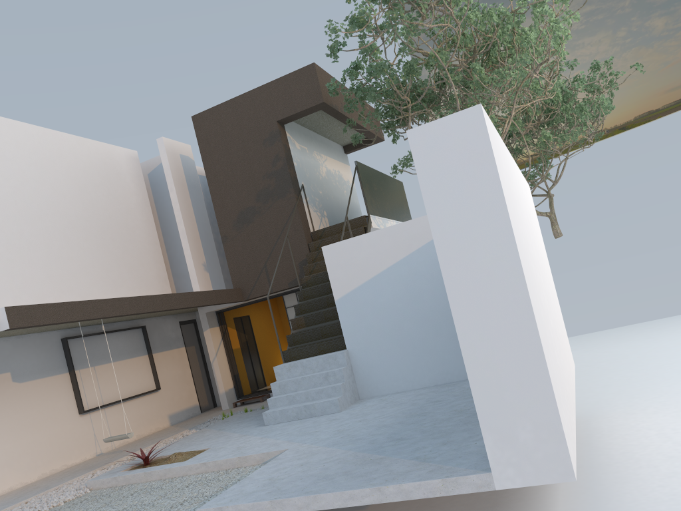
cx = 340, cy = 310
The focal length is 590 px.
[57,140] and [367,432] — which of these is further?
[57,140]

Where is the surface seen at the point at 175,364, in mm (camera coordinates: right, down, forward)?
(-3410, 1103, 12163)

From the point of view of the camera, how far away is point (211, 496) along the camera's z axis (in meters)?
5.39

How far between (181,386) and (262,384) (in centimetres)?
201

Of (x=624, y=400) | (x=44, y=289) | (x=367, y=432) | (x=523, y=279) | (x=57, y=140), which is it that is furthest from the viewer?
(x=57, y=140)

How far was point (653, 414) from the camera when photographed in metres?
6.74

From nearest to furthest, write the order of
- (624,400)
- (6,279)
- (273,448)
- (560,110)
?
1. (273,448)
2. (624,400)
3. (6,279)
4. (560,110)

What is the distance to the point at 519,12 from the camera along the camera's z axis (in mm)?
8827

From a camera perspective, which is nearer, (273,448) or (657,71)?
(273,448)

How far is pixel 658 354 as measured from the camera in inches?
401

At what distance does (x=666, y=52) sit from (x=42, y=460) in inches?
755

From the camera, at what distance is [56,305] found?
7333 millimetres

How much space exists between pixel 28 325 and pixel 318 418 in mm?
3672

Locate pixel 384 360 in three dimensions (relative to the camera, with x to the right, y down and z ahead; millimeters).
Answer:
(607, 686, 8183)

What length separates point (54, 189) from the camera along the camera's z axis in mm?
10293

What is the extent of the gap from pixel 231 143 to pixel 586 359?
8070mm

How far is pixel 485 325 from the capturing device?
3.67 m

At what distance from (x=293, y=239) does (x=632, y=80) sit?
13489 millimetres

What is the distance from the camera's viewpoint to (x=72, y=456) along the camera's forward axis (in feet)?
30.7

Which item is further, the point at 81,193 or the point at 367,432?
the point at 81,193

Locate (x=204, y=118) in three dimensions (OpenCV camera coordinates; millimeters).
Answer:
(-2642, -3733, 11406)

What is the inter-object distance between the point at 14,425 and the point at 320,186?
23.1 ft

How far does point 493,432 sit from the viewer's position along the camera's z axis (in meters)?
3.70
